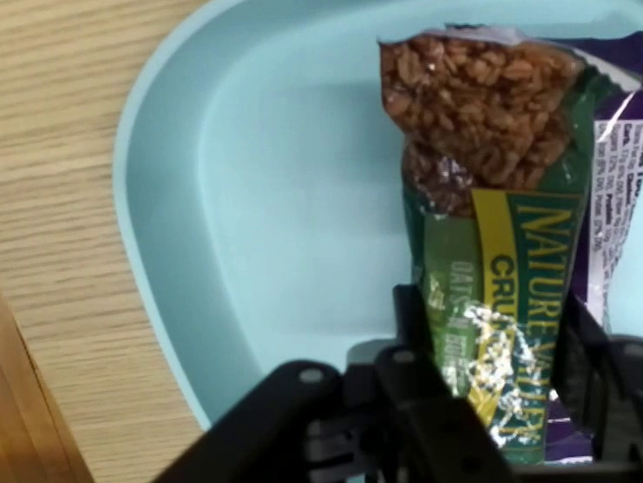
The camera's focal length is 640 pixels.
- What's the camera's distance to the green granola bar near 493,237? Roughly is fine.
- 14 cm
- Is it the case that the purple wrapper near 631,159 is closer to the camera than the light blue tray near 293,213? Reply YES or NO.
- YES
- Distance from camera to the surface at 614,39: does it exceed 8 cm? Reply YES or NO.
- YES
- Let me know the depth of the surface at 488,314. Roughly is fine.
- 14 cm
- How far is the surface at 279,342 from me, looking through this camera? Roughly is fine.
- 23 cm
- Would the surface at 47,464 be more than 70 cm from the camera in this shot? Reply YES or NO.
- YES
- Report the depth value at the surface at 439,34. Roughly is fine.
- 13 cm
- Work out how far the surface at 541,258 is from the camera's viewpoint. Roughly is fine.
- 14 cm
